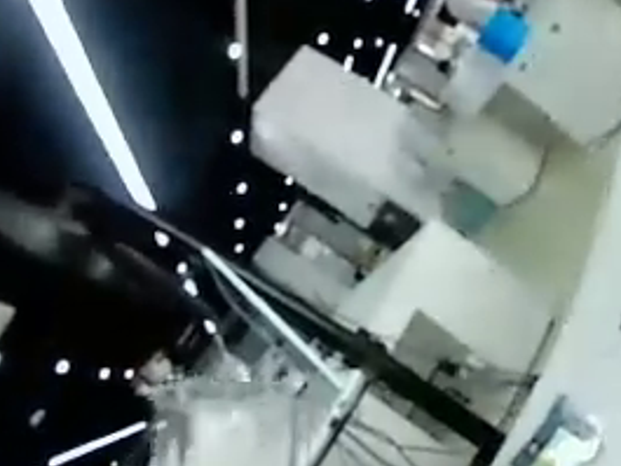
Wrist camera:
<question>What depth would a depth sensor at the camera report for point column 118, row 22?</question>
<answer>approx. 2.58 m</answer>
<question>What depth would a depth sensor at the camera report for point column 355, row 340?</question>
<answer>approx. 0.76 m</answer>
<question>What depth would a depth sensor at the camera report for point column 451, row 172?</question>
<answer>approx. 3.90 m</answer>
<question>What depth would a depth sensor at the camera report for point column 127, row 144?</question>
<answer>approx. 3.10 m</answer>
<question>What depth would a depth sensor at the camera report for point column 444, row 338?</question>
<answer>approx. 1.99 m</answer>
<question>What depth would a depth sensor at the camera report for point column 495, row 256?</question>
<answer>approx. 3.42 m</answer>
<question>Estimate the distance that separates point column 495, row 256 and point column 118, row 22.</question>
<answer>approx. 2.95 m</answer>
